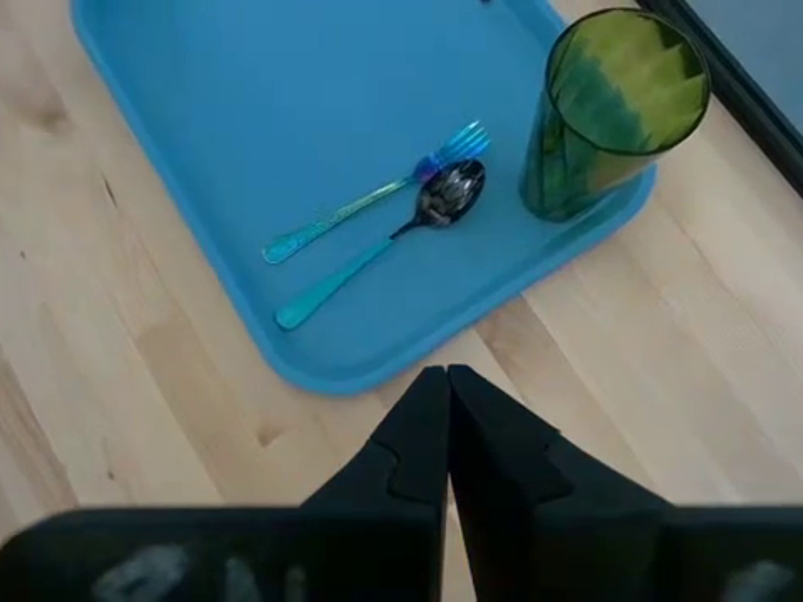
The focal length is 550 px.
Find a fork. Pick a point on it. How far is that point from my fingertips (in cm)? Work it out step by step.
Where the fingertips would meet: at (456, 393), depth ≈ 10.9 cm
Fork: at (463, 148), depth ≈ 45.0 cm
Ahead = object depth − fingertip depth = 45.0 − 10.9 = 34.1 cm
Right of the fingertips ≈ 3.9 cm
Down from the fingertips ≈ -14.5 cm
Distance = √(ahead² + right² + down²) = √(34.1² + 3.9² + (-14.5)²) = 37.3 cm
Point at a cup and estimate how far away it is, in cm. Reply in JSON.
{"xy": [627, 83], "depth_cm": 34.9}
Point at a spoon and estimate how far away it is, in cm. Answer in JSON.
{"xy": [451, 190], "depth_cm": 43.7}
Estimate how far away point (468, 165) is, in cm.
43.9
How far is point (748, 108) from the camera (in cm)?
45.1
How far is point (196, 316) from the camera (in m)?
0.44
